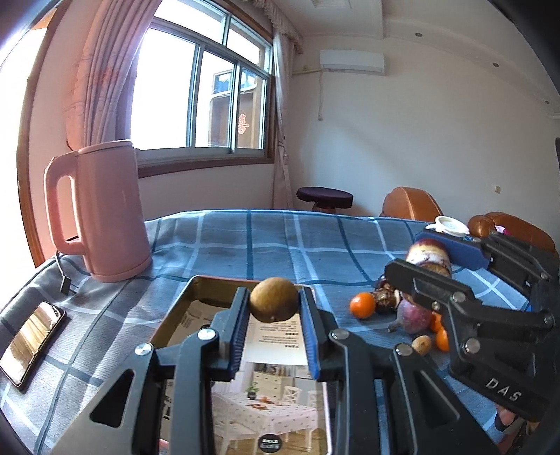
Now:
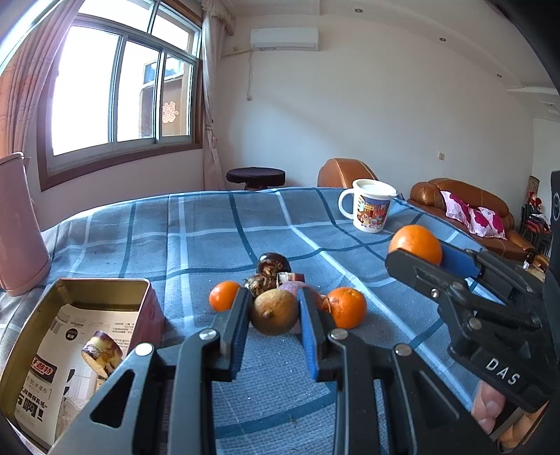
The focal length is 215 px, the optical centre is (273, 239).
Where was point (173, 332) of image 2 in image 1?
hidden
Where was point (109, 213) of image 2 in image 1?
[222, 218]
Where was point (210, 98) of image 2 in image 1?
[283, 115]
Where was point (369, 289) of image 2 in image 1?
hidden
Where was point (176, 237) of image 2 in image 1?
[298, 251]
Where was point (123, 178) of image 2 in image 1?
[199, 183]
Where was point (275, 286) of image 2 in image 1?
[397, 300]
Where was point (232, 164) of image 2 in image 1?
[302, 182]
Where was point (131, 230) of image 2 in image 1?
[250, 238]
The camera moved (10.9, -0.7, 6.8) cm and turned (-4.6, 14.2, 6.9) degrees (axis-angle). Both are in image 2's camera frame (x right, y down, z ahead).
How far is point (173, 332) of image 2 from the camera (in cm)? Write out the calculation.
Same point in image 1: hidden, so can't triangulate
Depth by eye ≈ 18.1 cm
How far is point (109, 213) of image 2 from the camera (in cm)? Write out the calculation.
Same point in image 1: (222, 218)
Lens distortion: too large to triangulate
Depth by eye ≈ 33.3 cm
